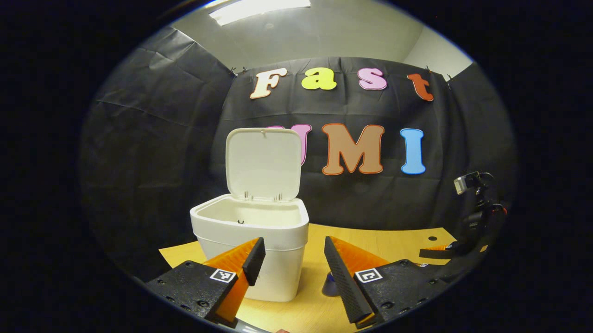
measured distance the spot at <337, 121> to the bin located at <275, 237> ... 70.5 centimetres
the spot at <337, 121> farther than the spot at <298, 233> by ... 52.7 centimetres
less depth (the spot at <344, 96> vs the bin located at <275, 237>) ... the bin located at <275, 237>
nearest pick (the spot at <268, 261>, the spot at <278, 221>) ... the spot at <268, 261>
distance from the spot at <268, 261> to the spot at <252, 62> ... 160.9 centimetres
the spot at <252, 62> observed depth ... 101.1 centimetres
